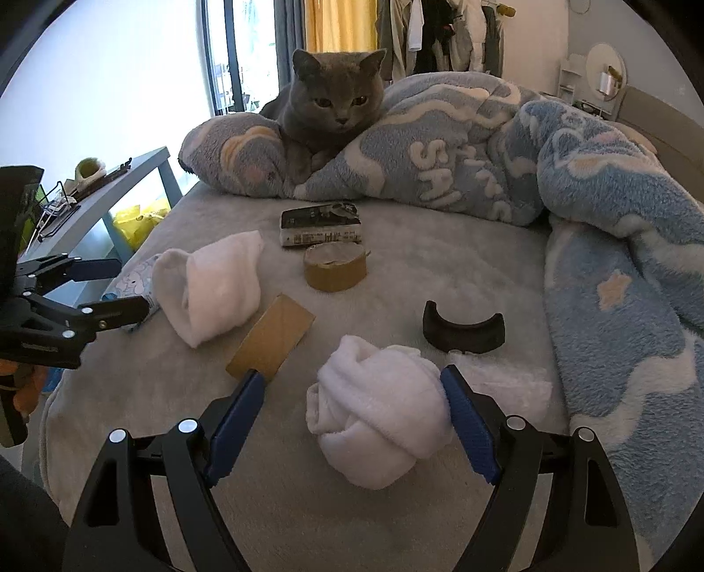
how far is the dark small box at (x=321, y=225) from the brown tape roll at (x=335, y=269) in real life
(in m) About 0.063 meters.
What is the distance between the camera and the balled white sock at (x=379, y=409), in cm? About 9.0 centimeters.
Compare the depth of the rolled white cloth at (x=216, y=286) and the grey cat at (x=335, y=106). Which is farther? The grey cat.
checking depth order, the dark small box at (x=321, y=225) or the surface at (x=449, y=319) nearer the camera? The surface at (x=449, y=319).
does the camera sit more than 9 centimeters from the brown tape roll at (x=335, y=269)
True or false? True.
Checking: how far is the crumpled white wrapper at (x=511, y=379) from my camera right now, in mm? About 112 millimeters.
